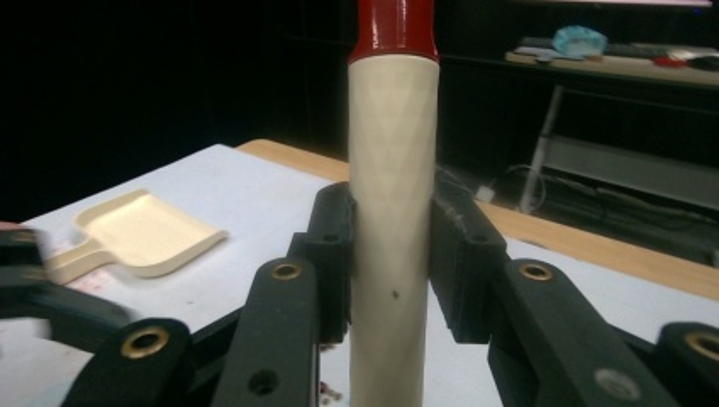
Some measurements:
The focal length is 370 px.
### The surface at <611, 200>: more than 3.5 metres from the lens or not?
No

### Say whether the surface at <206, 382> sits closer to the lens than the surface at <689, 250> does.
Yes

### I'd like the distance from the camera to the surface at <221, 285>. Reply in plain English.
Looks like 0.37 metres.

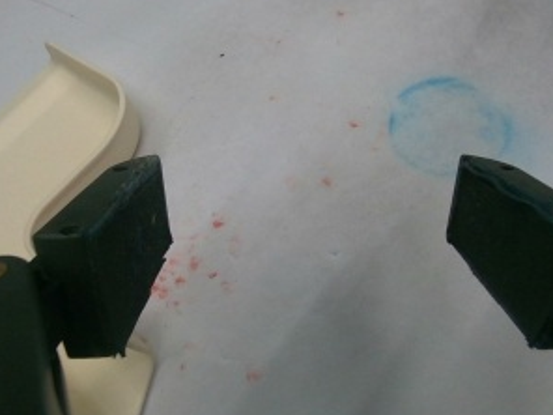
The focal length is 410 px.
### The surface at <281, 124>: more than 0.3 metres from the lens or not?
No

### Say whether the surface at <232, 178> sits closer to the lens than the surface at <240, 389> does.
No

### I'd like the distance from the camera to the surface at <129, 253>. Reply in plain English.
Looks like 0.09 metres.

